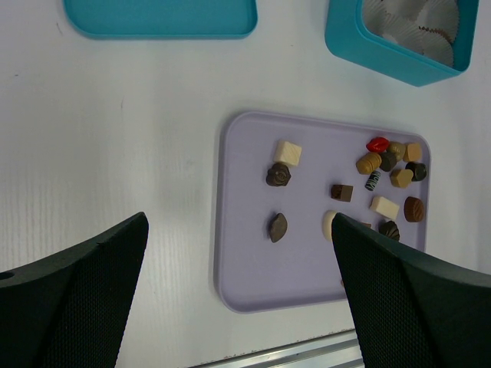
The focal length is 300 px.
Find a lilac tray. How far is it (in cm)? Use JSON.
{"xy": [261, 275], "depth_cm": 34.2}
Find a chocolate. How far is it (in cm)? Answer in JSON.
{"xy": [278, 176], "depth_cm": 32.7}
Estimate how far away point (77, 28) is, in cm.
26.4
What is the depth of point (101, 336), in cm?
10.1
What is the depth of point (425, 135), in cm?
43.5
